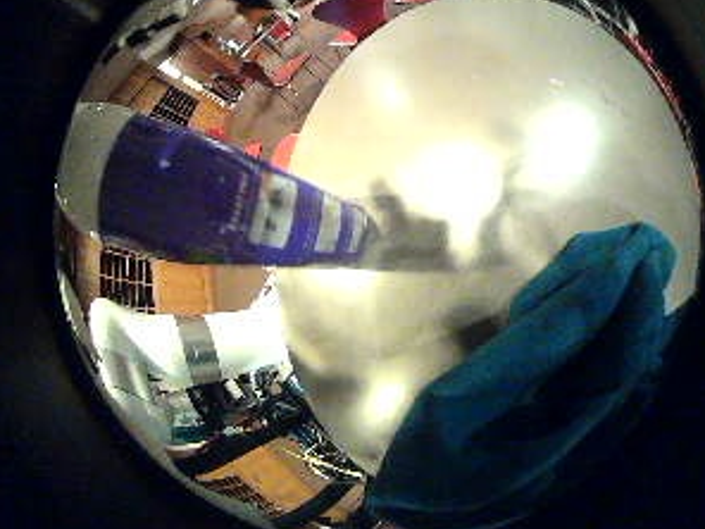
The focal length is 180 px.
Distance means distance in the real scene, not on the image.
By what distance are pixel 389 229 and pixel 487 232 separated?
0.068m

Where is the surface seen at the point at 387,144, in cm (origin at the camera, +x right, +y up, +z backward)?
(2.7, 10.1, -12.7)

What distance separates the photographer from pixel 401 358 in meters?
0.124

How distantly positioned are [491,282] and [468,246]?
28 millimetres

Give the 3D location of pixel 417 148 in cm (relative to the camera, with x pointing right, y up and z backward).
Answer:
(5.0, 8.9, -11.3)

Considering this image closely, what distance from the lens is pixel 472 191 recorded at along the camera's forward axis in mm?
95

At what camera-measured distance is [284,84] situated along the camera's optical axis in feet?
3.354

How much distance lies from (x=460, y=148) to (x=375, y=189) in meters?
0.075

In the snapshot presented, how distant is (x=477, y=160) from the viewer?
0.298 feet

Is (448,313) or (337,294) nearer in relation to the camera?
(448,313)

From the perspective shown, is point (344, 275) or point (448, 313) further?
point (344, 275)

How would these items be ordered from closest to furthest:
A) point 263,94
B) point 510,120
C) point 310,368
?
point 510,120 → point 310,368 → point 263,94

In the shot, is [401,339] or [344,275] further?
[344,275]

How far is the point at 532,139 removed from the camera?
0.065m

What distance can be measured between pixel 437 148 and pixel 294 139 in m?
0.883

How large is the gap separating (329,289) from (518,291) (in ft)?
0.457

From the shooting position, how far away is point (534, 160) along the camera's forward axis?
6.8 cm

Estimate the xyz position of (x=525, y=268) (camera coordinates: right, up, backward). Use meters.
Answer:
(0.104, -0.009, -0.080)

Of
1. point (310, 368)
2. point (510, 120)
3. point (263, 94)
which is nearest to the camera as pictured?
point (510, 120)

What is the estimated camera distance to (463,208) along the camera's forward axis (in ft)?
0.326

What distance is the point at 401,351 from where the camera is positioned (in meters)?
0.124

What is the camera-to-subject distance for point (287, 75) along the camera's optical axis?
98.6 cm

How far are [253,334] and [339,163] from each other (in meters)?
0.268
